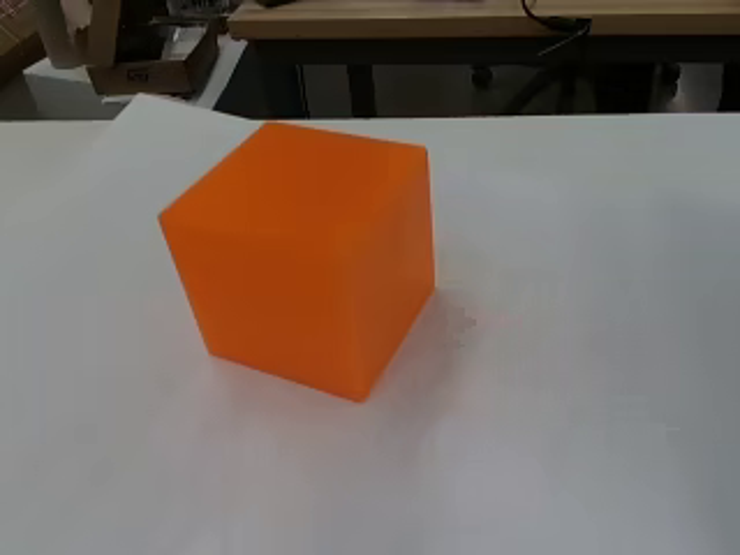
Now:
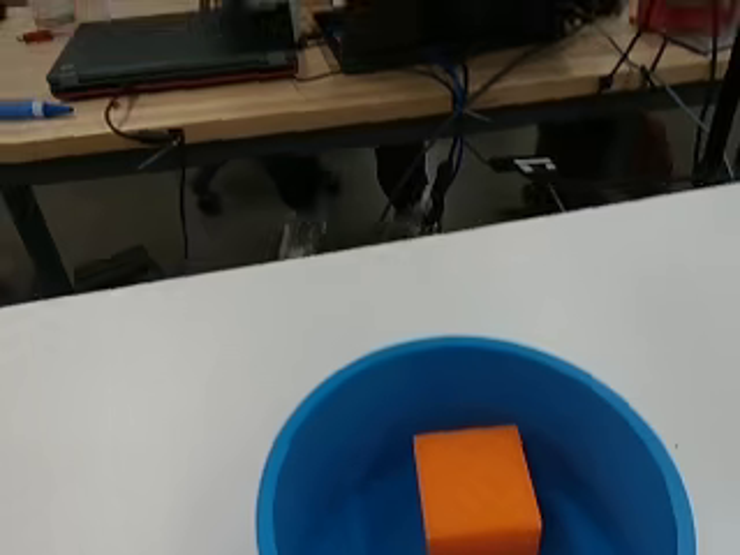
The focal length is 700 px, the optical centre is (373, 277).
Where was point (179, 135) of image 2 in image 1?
[586, 25]
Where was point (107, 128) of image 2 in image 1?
[521, 11]
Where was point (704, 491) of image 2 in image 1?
out of view
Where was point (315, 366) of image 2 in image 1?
out of view
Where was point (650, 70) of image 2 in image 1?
out of view
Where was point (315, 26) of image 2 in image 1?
out of view
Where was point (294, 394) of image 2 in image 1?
out of view
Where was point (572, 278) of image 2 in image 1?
out of view
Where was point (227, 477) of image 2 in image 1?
out of view
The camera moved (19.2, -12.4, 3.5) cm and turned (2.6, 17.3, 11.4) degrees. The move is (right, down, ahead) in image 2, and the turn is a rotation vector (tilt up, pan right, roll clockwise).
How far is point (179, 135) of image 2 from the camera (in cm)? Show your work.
In image 1: (586, 25)
Lens distortion: small
With the camera's turn undone = (586, 25) rotated by (-2.6, -17.3, -11.4) degrees = (321, 53)
Disparity in x = 321 - 179 = 142 px
Pixels from centre = 321 - 373 = -52 px
Depth = (focal length * move right - pixels from centre * move ahead) / disparity = (700 * 19.2 - (-52) * 3.5) / 142 = (13440 - (-182)) / 142 = 13622 / 142 = 95.9 cm
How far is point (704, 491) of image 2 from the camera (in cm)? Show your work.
In image 1: out of view, so can't triangulate
Depth ~ 37.8 cm
